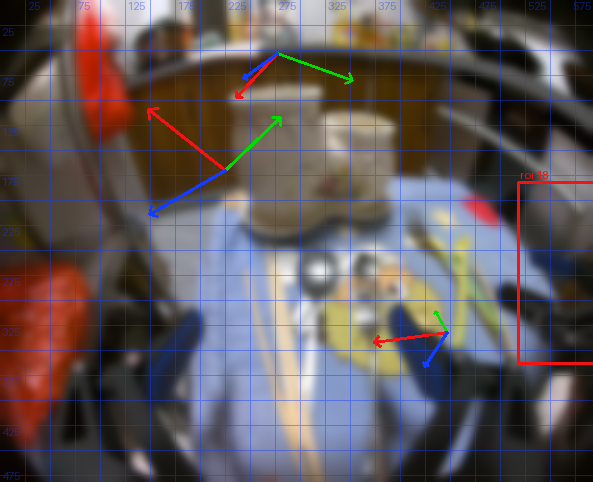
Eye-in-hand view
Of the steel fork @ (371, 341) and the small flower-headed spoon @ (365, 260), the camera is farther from the small flower-headed spoon.
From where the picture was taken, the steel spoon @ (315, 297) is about 199 millimetres away.
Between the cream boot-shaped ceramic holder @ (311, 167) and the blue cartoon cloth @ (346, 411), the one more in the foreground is the blue cartoon cloth.
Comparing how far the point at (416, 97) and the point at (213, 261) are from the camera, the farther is the point at (416, 97).
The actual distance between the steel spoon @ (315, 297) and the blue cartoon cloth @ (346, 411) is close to 103 millimetres.
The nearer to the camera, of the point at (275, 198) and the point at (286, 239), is the point at (275, 198).
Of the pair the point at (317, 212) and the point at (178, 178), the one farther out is the point at (178, 178).
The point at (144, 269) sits 436 millimetres from the camera.
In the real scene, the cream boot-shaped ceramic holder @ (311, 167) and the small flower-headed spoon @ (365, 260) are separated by 104 millimetres, point to point.
